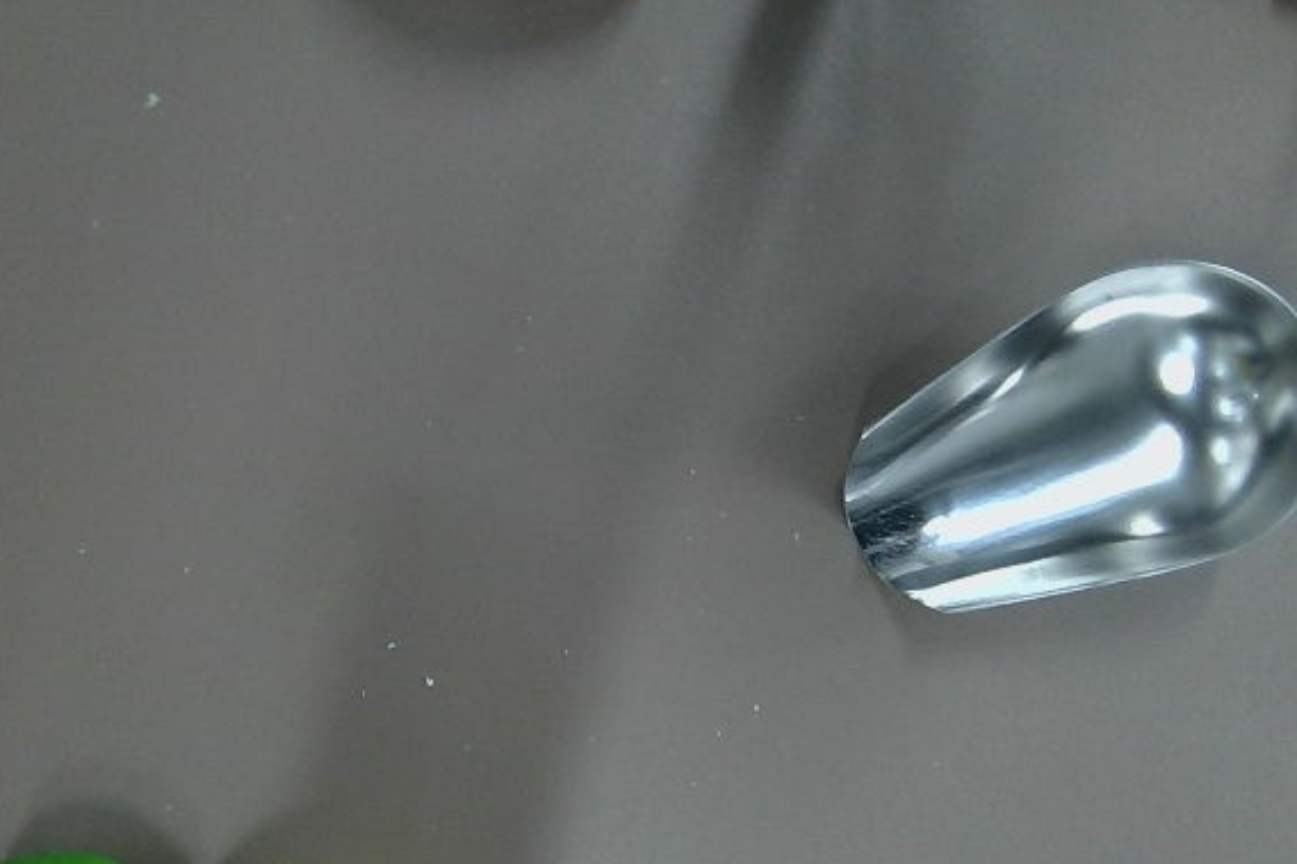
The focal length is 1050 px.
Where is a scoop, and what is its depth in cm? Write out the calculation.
Pixel: (1111, 443)
Edge pixels: (1047, 307), (1108, 581)
Span in pixels = √((1108 − 1047)² + (581 − 307)²) = 281 px
Real span ≈ 9.4 cm
Depth = focal length × real span / span in pixels = 1050 × 9.4 / 281 = 35.1 cm
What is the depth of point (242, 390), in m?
0.397
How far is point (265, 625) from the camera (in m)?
0.392
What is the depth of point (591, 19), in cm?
39.6
